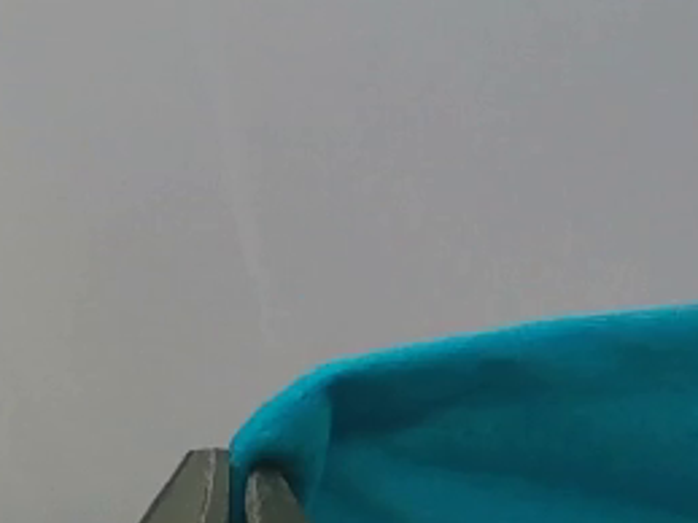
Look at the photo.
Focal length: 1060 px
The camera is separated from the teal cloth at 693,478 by 17.1cm.
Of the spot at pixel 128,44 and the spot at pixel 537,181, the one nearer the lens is the spot at pixel 128,44.
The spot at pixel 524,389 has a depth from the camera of 16.0cm.
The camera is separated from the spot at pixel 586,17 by 64.6cm.
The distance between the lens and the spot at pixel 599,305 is 74.5cm.
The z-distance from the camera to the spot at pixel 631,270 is 73.8cm.
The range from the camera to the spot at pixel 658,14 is 65.7cm.
